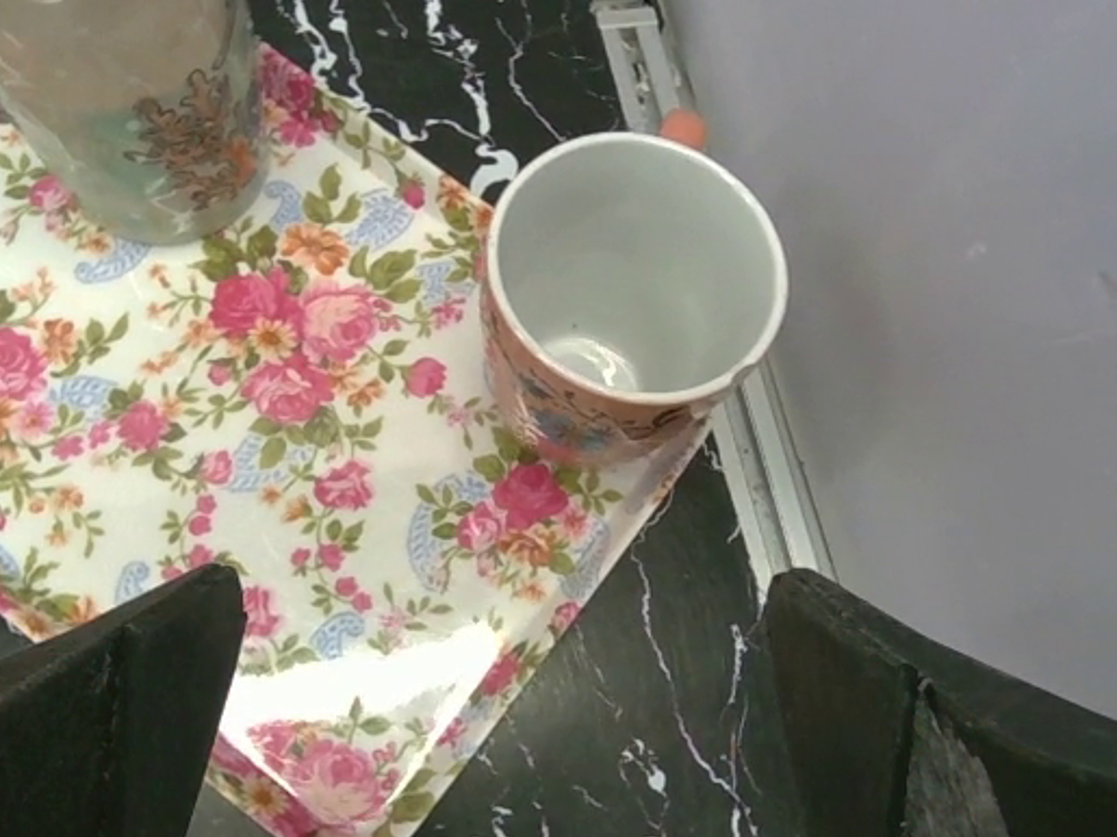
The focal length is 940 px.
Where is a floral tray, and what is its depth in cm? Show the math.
Pixel: (116, 413)
Opposite edges: (9, 616), (392, 139)
Size in the image = √((392 - 9)² + (616 - 139)²) = 612 px
Real size ≈ 21.3 cm
Depth = focal length · real size / size in the image = 940 · 21.3 / 612 = 32.7 cm
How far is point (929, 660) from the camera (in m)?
0.101
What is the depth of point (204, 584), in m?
0.135
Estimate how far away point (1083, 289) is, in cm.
22.5
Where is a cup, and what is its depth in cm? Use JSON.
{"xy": [632, 269], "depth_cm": 30.0}
